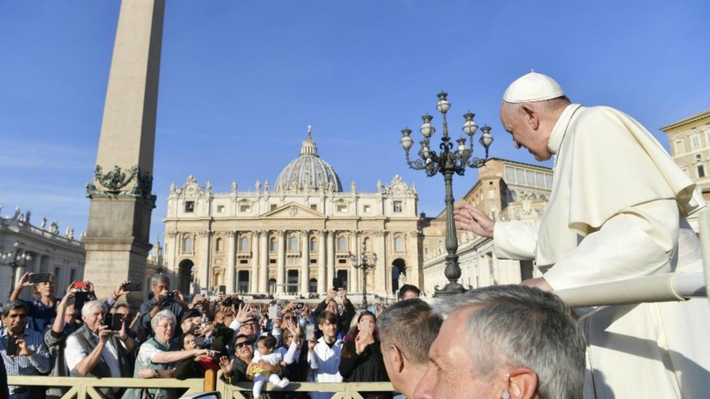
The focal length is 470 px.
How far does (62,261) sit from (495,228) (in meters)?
53.4

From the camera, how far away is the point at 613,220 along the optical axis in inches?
50.6

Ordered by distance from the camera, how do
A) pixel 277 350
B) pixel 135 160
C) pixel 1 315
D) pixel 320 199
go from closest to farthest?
pixel 1 315 → pixel 277 350 → pixel 135 160 → pixel 320 199

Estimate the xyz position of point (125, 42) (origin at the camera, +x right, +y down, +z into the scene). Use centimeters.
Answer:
(-449, -308, 912)

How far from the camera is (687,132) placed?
4203 cm

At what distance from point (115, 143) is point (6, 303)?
4.61 meters

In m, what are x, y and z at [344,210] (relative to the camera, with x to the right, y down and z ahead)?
(-1.54, 1.65, 70.50)

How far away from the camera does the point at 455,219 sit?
8.20ft

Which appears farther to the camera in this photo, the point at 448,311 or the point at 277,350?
the point at 277,350

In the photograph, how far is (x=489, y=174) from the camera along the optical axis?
5503 centimetres

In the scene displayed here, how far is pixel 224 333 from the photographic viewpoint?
15.2 feet

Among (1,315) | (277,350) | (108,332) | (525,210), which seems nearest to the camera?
(108,332)

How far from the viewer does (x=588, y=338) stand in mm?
1354

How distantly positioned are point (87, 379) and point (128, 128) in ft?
21.0

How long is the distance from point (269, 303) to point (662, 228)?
43.3m

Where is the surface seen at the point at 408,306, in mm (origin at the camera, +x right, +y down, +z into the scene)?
(267, 536, 2326)

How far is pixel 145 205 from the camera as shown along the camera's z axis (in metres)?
8.91

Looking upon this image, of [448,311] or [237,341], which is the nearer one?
[448,311]

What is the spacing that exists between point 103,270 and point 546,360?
8.70m

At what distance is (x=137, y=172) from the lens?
8.51 meters

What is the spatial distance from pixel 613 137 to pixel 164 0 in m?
10.6

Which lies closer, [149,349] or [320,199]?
[149,349]

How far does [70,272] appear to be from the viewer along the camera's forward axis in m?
48.0
